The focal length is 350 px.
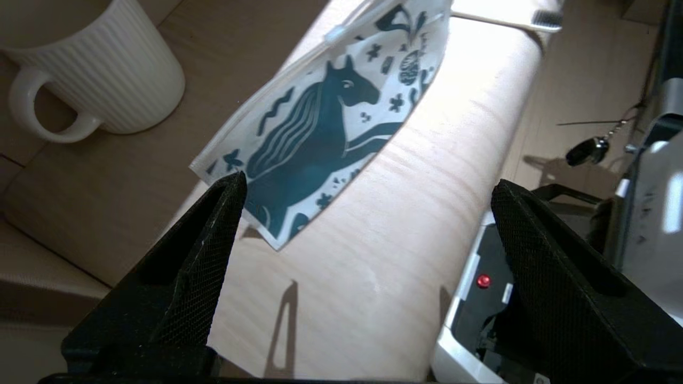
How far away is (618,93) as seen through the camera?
115.2 centimetres

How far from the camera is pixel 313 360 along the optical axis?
21.5cm

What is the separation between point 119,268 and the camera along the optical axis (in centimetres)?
25.2

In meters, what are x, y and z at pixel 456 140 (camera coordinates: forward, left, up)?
(0.271, -0.090, 0.044)

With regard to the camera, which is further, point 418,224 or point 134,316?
point 418,224

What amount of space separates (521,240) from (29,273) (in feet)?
0.81

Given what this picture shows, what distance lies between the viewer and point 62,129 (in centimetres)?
28.1

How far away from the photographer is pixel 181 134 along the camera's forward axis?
29.6 centimetres

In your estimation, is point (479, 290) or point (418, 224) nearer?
point (418, 224)

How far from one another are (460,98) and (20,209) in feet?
1.21

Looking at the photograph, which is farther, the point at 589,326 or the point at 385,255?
the point at 385,255

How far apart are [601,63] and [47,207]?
1.55m

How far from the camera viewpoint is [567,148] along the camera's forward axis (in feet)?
3.56

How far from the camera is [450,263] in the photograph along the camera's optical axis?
9.56 inches

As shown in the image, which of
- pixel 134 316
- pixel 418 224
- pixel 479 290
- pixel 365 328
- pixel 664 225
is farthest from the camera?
pixel 479 290

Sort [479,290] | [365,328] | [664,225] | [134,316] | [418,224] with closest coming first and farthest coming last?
[134,316] → [365,328] → [418,224] → [664,225] → [479,290]

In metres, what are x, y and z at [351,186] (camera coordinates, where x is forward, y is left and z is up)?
(0.262, -0.007, 0.007)

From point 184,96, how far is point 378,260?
226mm

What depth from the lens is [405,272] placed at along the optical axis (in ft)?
0.77

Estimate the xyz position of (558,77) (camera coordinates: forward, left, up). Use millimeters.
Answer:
(1193, -752, 411)

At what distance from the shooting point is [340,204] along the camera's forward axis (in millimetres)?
256

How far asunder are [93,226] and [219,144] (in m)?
0.17

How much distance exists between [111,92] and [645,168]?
49.2 centimetres
